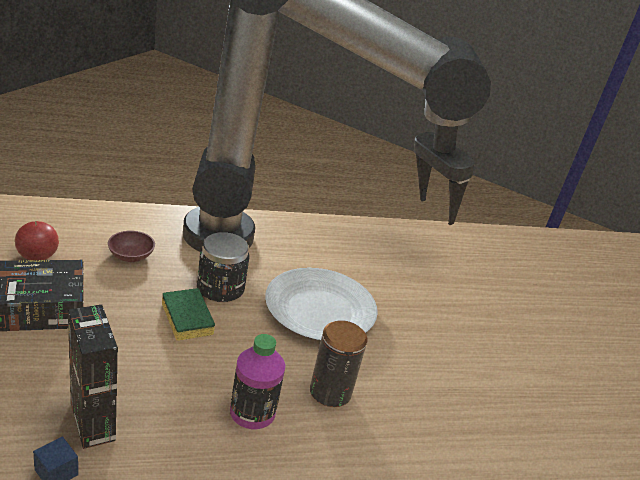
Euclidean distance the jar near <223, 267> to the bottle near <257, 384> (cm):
27.7
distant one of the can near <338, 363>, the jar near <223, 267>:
jar
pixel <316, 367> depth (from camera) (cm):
102.5
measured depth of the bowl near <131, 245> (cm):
128.0
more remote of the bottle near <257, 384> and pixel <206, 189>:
pixel <206, 189>
